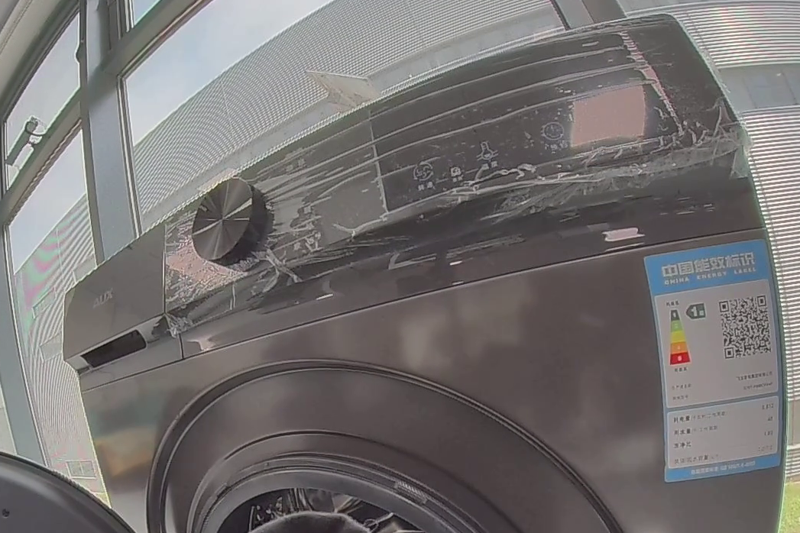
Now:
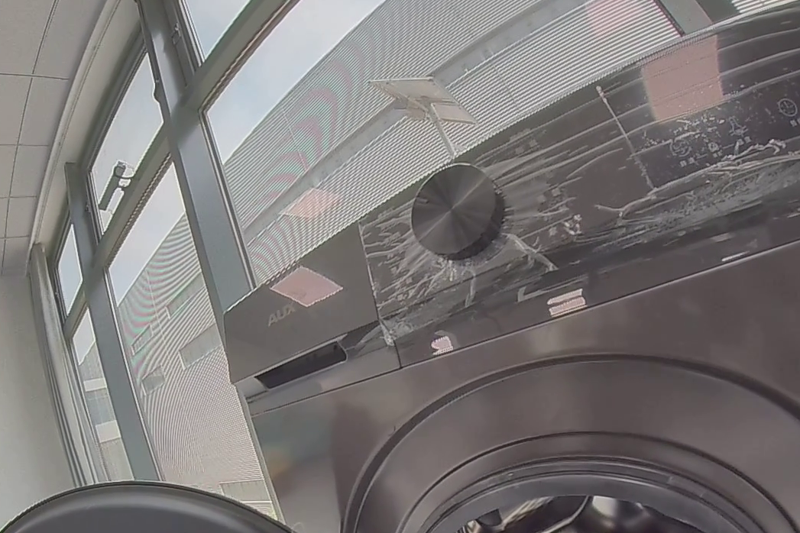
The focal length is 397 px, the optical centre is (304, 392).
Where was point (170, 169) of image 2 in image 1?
[78, 134]
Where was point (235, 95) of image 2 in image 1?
[163, 65]
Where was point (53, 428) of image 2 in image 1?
out of view
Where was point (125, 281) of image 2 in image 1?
[28, 242]
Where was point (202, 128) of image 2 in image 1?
[117, 96]
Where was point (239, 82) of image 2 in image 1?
[166, 53]
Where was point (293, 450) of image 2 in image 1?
[109, 427]
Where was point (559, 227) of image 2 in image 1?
[302, 243]
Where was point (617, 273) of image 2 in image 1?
[354, 288]
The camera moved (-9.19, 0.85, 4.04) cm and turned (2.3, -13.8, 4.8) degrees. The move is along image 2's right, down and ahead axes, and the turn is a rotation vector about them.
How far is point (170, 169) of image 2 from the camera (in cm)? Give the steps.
Match in image 1: (78, 134)
Lens distortion: too large to triangulate
Depth by eye ~ 171.8 cm
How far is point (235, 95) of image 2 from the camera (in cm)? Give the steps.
Match in image 1: (163, 65)
Lens distortion: too large to triangulate
Depth by eye ~ 131.7 cm
